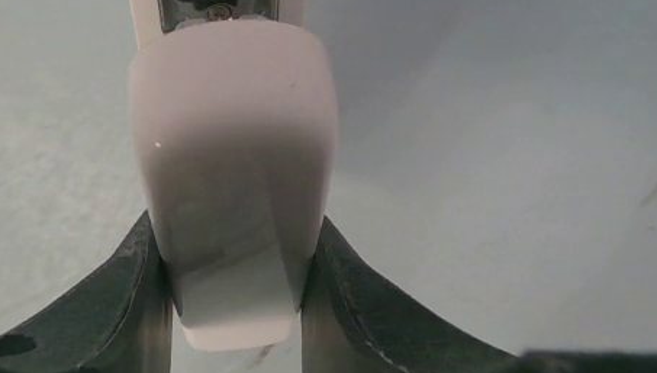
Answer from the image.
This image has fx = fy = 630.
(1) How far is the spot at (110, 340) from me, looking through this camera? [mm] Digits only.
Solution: 75
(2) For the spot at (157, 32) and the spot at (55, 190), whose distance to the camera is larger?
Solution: spot at (55, 190)
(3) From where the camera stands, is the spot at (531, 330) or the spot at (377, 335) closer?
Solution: spot at (377, 335)
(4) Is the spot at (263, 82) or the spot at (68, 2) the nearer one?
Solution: spot at (263, 82)
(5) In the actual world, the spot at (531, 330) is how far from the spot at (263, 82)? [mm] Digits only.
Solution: 175
